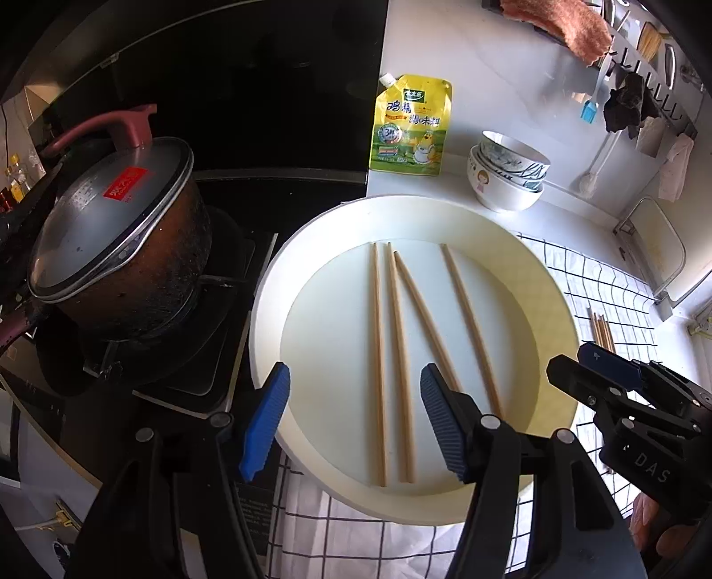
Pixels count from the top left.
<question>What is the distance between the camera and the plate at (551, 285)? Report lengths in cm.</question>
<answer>21.4 cm</answer>
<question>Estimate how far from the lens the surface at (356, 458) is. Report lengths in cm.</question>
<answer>17.6 cm</answer>
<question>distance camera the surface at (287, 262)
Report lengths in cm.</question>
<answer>20.8 cm</answer>
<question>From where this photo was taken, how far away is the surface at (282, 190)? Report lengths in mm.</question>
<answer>355 mm</answer>
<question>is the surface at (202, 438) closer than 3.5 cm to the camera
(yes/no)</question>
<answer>No</answer>
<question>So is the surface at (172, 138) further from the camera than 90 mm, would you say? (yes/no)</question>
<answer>Yes</answer>
